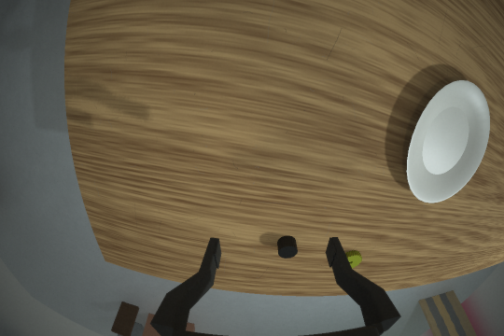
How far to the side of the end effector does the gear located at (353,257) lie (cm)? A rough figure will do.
14 centimeters right to line up with the gear located at (353,257).
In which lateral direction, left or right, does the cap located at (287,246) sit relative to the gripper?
Confirmed: right.
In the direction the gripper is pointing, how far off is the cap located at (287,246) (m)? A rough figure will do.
0.10 meters more.
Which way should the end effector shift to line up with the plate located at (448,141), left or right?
It's right for the plate located at (448,141).
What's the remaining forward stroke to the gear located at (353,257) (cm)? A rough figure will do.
11 centimeters more.
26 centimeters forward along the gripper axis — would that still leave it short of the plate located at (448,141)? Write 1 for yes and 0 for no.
0
